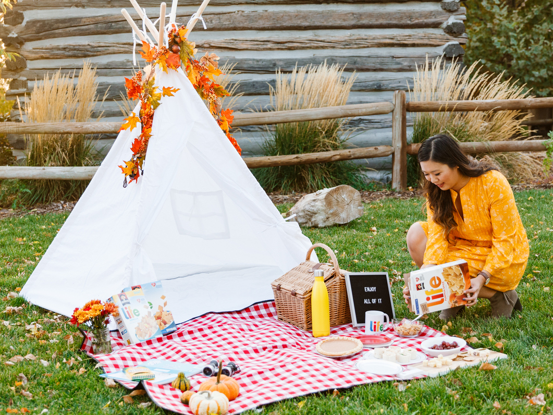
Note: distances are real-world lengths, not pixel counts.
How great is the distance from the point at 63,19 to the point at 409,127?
4811 mm

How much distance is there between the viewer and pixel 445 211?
3.29m

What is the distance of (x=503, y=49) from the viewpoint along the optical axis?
12358mm

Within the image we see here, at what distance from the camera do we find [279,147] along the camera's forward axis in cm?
696

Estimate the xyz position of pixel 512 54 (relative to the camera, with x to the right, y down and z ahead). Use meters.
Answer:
(4.96, -3.22, 12.55)

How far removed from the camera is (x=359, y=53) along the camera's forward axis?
8.11m

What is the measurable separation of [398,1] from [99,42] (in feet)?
13.4

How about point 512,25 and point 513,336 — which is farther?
point 512,25

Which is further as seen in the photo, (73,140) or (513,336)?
(73,140)

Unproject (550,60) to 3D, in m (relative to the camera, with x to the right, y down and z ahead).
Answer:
(5.80, -3.12, 12.64)

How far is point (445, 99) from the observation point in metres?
7.21

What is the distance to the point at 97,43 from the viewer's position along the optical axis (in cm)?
792

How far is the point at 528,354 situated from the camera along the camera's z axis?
2807 mm

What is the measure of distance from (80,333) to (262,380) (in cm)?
120

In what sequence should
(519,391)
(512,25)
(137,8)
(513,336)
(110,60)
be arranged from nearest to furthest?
(519,391)
(513,336)
(137,8)
(110,60)
(512,25)

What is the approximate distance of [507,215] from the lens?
3.15 m

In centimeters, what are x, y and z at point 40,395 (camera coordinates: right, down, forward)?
(-100, 80, 254)

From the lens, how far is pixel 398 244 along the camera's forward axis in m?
4.88

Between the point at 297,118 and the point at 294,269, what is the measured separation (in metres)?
3.42

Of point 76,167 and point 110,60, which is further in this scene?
point 110,60

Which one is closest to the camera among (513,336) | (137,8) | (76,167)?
(513,336)

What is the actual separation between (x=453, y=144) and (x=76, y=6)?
6394 millimetres

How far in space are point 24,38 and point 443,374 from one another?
23.8 ft
